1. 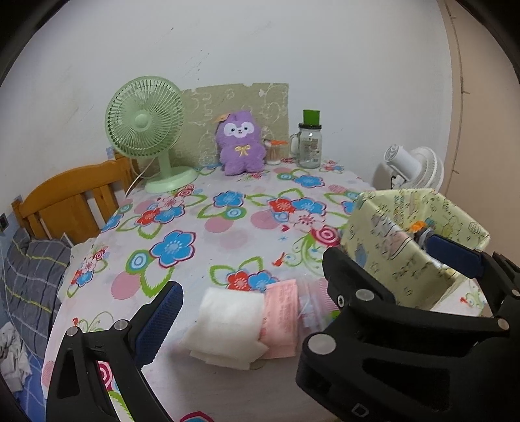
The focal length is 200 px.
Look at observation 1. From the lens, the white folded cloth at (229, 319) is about 18cm away.
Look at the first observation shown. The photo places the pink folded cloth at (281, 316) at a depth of 19cm.
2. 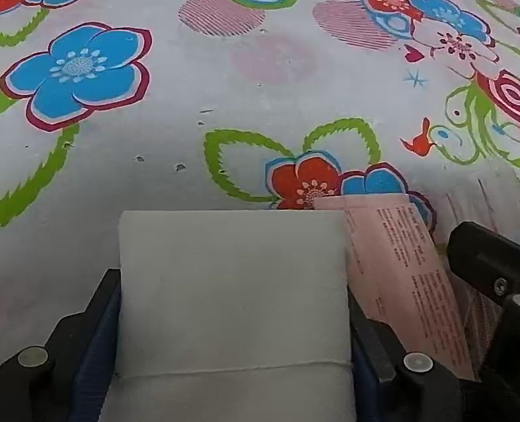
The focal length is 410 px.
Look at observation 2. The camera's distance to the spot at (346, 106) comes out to 19cm.
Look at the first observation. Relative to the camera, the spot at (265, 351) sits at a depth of 17cm.
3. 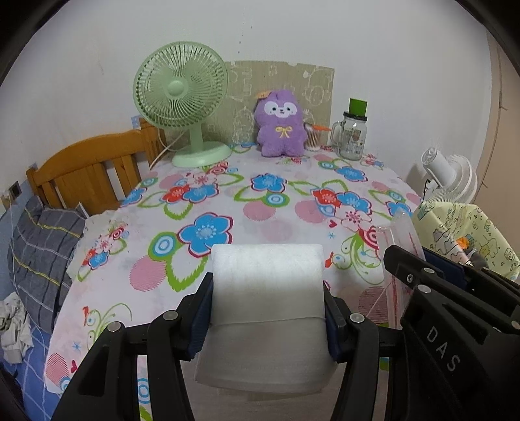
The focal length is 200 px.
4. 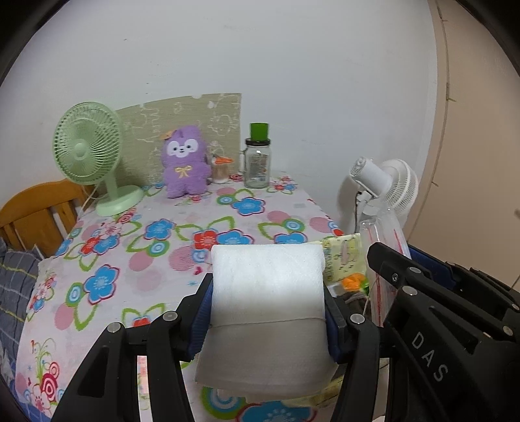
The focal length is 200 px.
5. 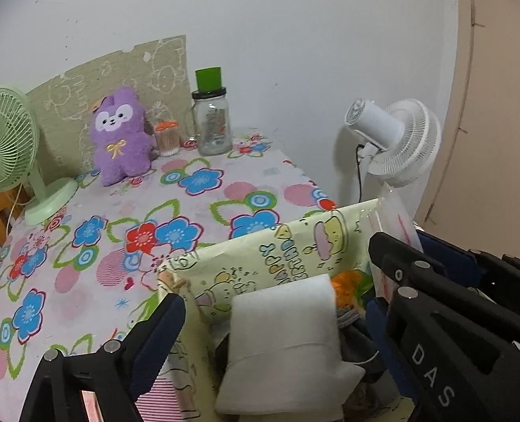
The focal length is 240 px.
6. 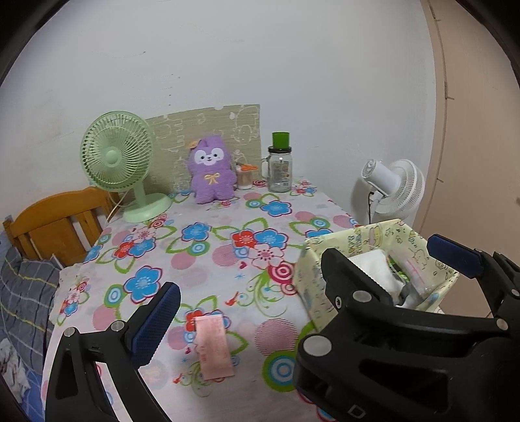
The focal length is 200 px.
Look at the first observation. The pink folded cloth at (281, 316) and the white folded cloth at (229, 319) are 5cm apart.
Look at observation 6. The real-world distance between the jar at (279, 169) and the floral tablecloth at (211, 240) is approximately 31cm.
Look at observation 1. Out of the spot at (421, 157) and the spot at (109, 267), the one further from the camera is the spot at (421, 157).
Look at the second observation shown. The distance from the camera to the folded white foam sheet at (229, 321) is 9cm.
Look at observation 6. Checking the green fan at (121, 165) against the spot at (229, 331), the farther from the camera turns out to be the green fan at (121, 165).
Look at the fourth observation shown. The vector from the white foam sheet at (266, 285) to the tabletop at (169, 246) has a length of 32cm.
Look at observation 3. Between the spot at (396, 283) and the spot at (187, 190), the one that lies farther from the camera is the spot at (187, 190).
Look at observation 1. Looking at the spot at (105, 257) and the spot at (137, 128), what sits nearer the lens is the spot at (105, 257).
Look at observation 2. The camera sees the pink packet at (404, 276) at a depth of 12cm.
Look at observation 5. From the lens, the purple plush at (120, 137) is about 43cm away.
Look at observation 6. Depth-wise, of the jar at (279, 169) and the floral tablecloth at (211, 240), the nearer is the floral tablecloth.
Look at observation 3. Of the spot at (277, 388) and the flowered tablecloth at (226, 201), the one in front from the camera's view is the spot at (277, 388).
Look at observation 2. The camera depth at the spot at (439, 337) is 11cm.
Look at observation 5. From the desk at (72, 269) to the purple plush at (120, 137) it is 28cm.
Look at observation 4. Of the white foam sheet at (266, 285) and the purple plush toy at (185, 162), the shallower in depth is the white foam sheet.
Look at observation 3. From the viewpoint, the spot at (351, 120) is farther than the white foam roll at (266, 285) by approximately 37cm.
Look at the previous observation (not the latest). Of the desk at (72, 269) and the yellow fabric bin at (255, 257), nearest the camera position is the yellow fabric bin.
